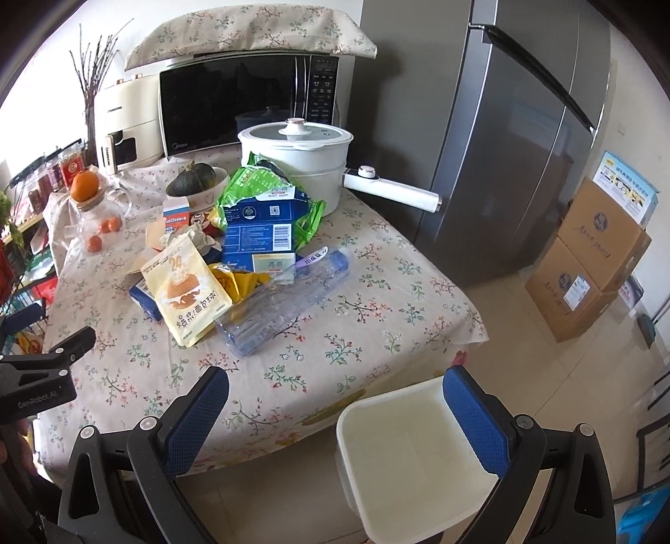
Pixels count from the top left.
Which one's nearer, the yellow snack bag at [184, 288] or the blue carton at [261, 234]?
The yellow snack bag

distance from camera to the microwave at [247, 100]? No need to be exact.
Approximately 19 inches

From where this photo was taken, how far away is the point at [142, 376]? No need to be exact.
Approximately 10 inches

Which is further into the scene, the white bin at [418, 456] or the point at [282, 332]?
The white bin at [418, 456]

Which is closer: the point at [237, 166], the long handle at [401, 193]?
The long handle at [401, 193]

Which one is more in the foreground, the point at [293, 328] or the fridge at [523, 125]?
The point at [293, 328]

